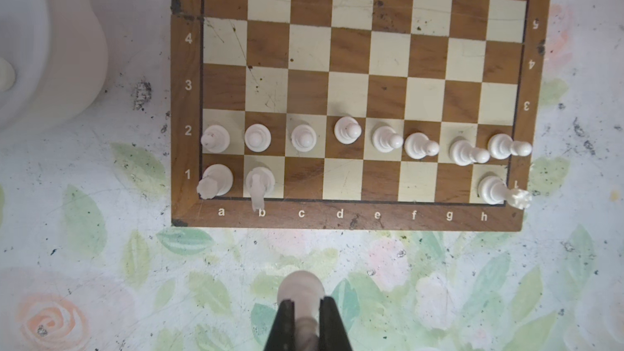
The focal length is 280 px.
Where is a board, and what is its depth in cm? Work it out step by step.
Pixel: (324, 25)
Edges: (171, 70), (540, 75)
Size in pixels = sqrt((540 - 171)^2 + (75 - 70)^2) = 369 px
Real size ≈ 23.8 cm
Distance = focal length * real size / size in pixels = 280 * 23.8 / 369 = 18.1 cm
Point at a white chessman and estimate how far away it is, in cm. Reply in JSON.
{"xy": [495, 193], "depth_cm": 18.3}
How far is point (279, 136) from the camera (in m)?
0.175
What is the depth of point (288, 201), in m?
0.180
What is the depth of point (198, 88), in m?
0.169
